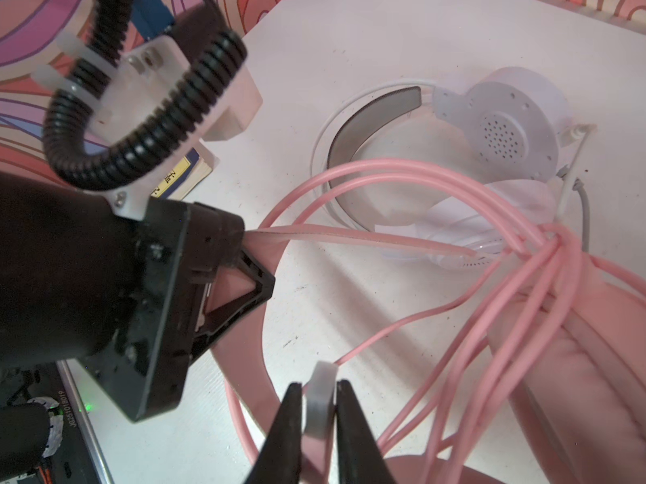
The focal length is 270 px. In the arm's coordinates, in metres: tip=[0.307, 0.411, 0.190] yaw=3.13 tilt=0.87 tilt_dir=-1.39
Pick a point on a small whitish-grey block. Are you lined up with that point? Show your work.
Small whitish-grey block: pixel (320, 398)
Where the gripper would land if lowered straight down: (358, 370)
Error right in the picture ≈ 0.006 m, after correcting for the viewing angle (in raw pixels, the point is left of the landing spot)
Error up in the picture ≈ 0.002 m
Picture right, in the arm's axes = (cos(yaw), sin(yaw)) = (cos(3.13), sin(3.13)) = (-1.000, 0.012)
Picture up, in the arm's axes = (-sin(yaw), cos(yaw)) = (-0.012, -1.000)
Move = error right × picture right + error up × picture up = 0.006 × (-1.000, 0.012) + 0.002 × (-0.012, -1.000) = (-0.006, -0.002) m
Goal = tip + move = (0.307, 0.411) + (-0.006, -0.002) = (0.301, 0.409) m
Distance to move = √((-0.006)² + (-0.002)²) = 0.006 m
Lined up (within 0.02 m)? 0.006 < 0.02, so yes
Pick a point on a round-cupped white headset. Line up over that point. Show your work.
Round-cupped white headset: pixel (513, 121)
Where the gripper would land if lowered straight down: (358, 370)
Error right in the picture ≈ 0.140 m
Error up in the picture ≈ 0.174 m
Picture right, in the arm's axes = (cos(yaw), sin(yaw)) = (cos(3.13), sin(3.13)) = (-1.000, 0.012)
Picture up, in the arm's axes = (-sin(yaw), cos(yaw)) = (-0.012, -1.000)
Move = error right × picture right + error up × picture up = 0.140 × (-1.000, 0.012) + 0.174 × (-0.012, -1.000) = (-0.142, -0.172) m
Goal = tip + move = (0.307, 0.411) + (-0.142, -0.172) = (0.165, 0.239) m
Distance to move = √((-0.142)² + (-0.172)²) = 0.223 m
Lined up to begin with (within 0.02 m)? 0.223 ≥ 0.02, so no
